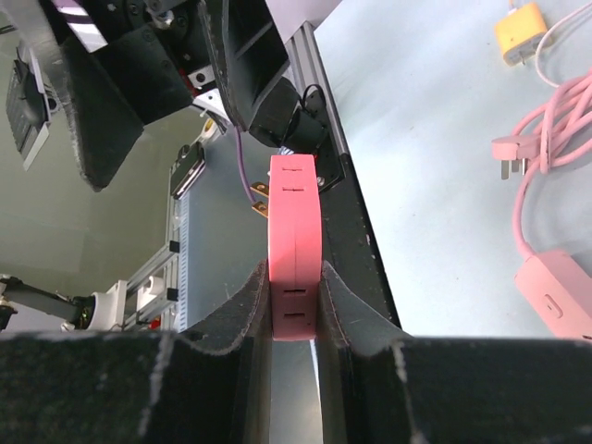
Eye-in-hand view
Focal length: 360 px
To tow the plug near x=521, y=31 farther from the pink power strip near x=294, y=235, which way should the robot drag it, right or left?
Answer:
right
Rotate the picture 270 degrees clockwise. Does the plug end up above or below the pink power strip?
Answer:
above
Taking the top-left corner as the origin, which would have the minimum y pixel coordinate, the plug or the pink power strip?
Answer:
the plug
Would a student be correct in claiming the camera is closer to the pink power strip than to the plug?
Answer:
yes
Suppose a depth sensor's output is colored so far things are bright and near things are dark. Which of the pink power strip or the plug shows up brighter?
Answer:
the plug
